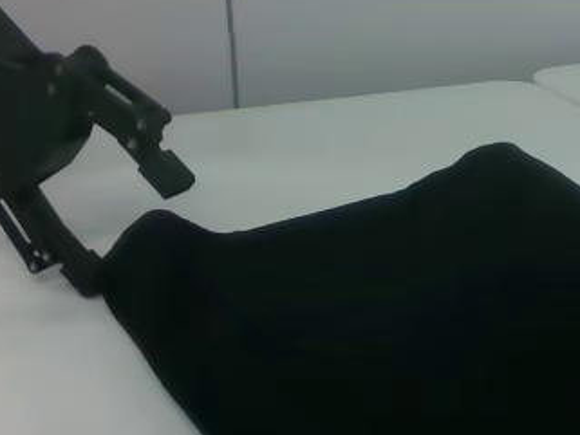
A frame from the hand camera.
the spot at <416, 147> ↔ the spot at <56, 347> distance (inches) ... 11.9
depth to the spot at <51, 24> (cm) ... 79.8
